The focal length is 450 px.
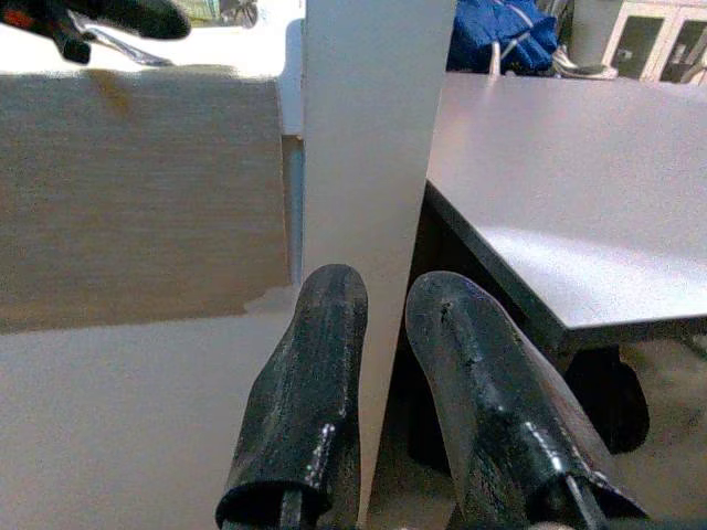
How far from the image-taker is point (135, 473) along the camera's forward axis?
1.567ft

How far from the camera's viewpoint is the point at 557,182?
398 mm

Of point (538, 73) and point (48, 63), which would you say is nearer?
point (48, 63)

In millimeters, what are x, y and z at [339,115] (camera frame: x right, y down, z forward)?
(-8, -96, 299)

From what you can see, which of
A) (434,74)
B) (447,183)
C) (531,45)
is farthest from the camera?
(531,45)

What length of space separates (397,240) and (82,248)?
9.27 inches

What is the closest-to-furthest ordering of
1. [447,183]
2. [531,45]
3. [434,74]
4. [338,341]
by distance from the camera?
1. [338,341]
2. [434,74]
3. [447,183]
4. [531,45]

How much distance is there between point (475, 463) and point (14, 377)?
44.2 centimetres

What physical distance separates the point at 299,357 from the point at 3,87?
28.2 cm

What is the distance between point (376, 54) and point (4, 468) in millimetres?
516

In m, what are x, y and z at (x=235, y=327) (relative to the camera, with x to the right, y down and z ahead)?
(-0.102, 0.063, 0.391)

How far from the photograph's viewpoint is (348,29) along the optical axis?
0.892 feet

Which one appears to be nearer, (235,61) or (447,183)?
(235,61)

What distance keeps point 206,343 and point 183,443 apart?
14.8 cm

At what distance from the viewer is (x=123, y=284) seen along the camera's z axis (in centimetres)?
33.1

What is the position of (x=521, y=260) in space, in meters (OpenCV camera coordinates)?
(0.109, 0.002, 0.280)

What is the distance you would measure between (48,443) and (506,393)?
1.676 feet

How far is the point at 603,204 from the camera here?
14.51 inches

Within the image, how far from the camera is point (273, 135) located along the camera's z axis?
29.3 centimetres

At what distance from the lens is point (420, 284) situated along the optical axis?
3.67 inches

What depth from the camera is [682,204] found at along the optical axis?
385mm

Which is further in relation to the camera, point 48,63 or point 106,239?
point 106,239

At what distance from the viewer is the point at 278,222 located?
330 millimetres
